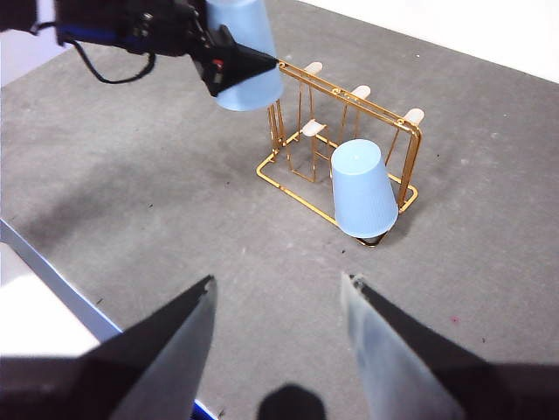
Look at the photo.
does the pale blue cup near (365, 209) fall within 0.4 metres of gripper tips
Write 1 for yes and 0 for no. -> 1
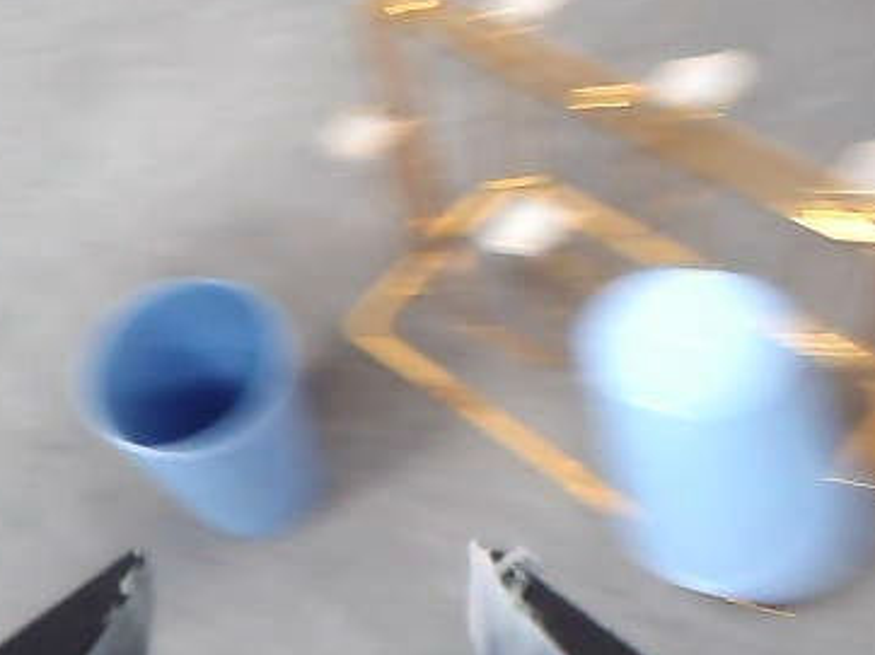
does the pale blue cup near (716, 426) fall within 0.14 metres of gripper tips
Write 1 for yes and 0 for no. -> 0
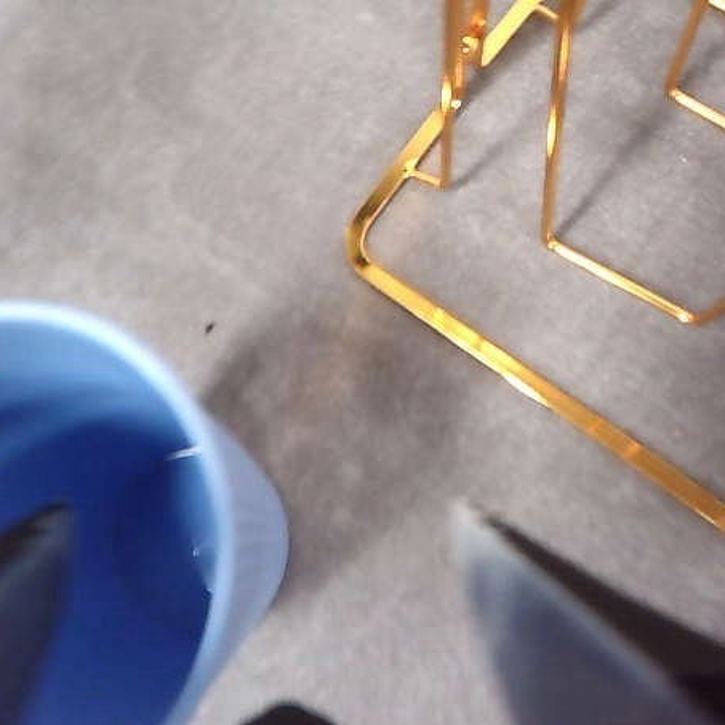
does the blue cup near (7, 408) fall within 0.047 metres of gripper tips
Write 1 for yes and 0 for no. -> 0
